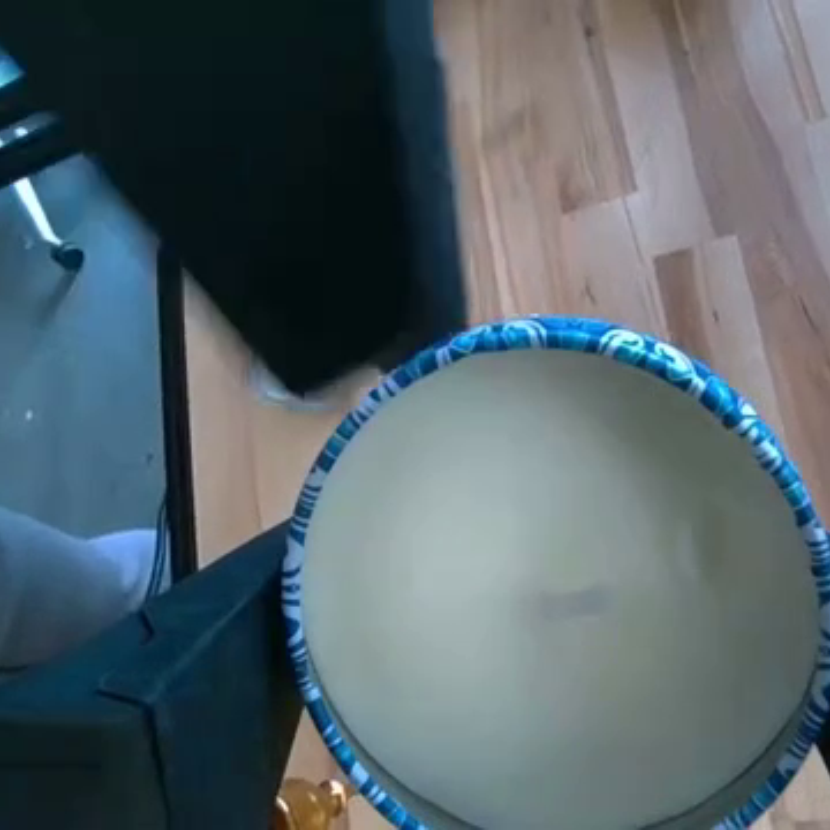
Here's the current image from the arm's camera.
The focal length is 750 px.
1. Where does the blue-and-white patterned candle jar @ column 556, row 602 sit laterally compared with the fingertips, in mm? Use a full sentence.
The left/right displacement of the blue-and-white patterned candle jar @ column 556, row 602 relative to the tool tip is 2 mm to the left.
